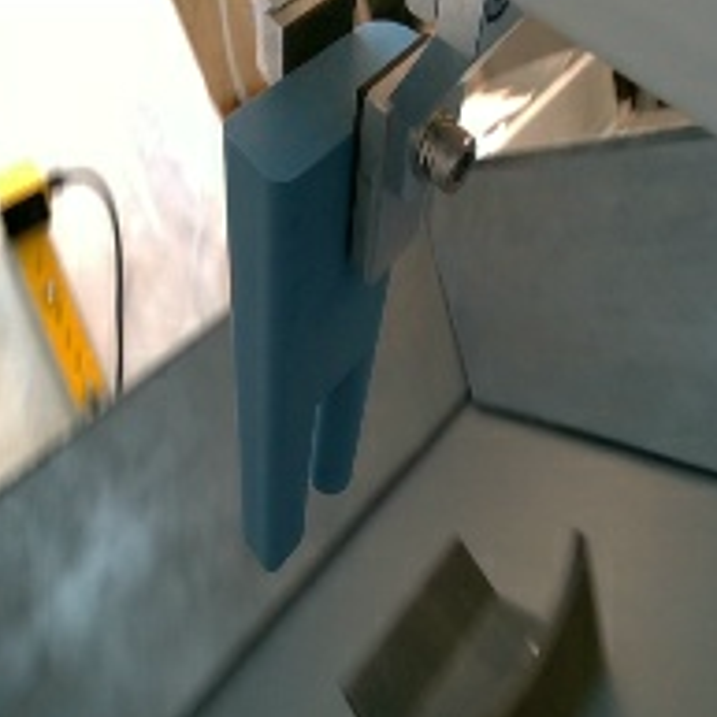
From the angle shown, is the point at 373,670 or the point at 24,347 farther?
the point at 24,347

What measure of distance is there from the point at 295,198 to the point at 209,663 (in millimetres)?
405

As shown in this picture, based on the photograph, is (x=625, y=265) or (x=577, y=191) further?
(x=577, y=191)

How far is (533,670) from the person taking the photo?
31.4cm

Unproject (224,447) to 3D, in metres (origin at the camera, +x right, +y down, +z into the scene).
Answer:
(-0.123, 0.061, 0.528)

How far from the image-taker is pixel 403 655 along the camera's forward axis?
0.387 meters

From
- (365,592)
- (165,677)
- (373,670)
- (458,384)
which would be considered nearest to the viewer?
(373,670)

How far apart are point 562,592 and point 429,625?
99mm

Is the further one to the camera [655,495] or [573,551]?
[655,495]

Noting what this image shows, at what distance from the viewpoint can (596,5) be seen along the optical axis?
69mm

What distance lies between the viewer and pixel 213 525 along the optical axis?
19.53 inches

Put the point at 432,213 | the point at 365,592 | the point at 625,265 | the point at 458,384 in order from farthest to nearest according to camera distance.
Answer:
the point at 432,213 > the point at 458,384 > the point at 625,265 > the point at 365,592

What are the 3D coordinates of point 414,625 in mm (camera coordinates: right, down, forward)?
(36, 133, 397)

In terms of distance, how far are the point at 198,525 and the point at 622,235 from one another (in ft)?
1.369

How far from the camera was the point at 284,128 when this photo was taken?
0.118 metres

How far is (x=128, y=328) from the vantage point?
24.36 inches

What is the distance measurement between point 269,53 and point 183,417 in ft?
1.430

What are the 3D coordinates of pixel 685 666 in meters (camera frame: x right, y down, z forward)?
(0.187, 0.133, 0.357)

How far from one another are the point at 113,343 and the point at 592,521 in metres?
0.479

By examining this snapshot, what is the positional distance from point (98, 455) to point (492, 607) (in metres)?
0.334

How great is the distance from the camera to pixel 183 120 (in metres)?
0.638

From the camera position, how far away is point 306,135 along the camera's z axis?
0.118m

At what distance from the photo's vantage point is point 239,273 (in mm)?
137
